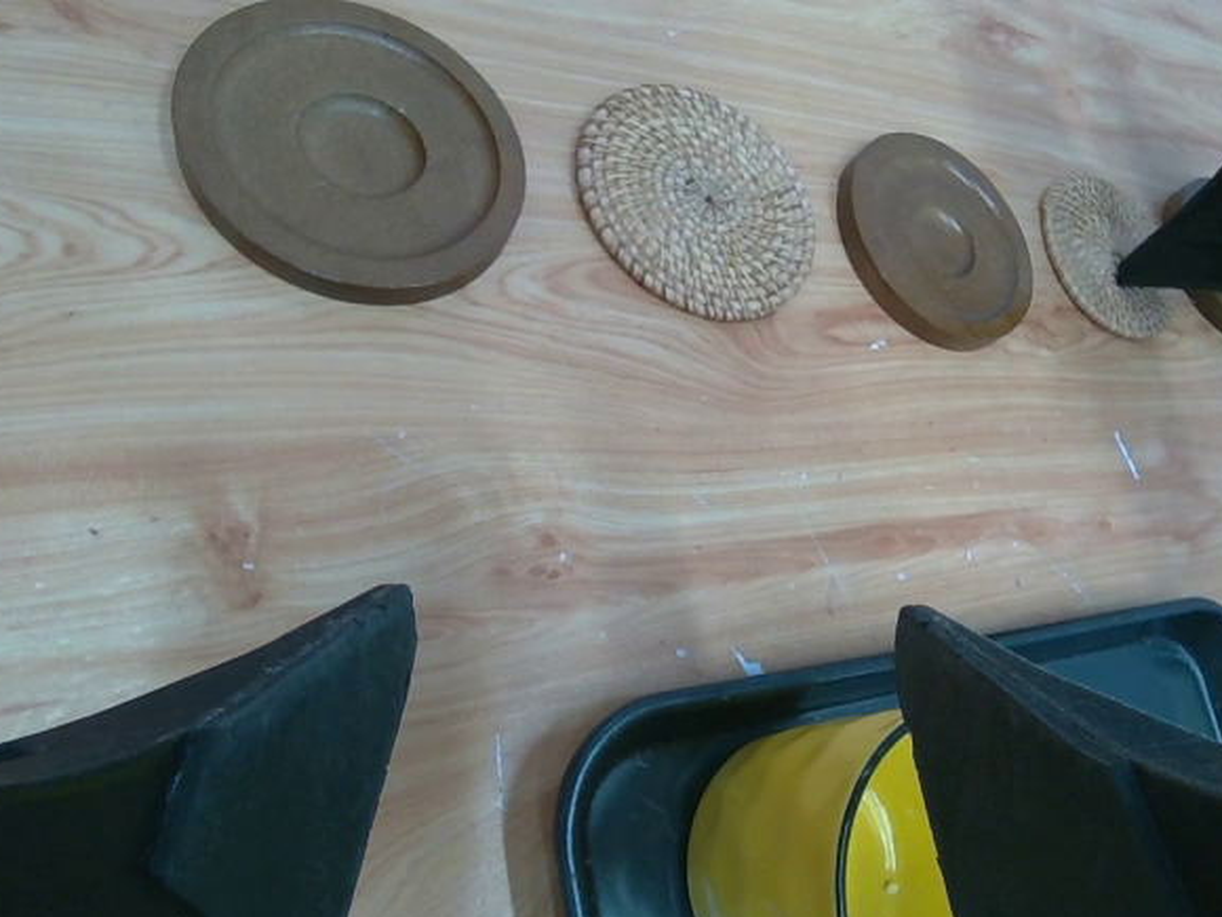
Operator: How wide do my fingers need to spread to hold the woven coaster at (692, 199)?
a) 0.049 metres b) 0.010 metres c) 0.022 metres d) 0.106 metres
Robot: d
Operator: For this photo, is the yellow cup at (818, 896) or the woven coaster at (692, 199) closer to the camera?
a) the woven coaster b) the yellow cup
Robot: b
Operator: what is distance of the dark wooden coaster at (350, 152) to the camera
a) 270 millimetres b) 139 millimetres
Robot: a
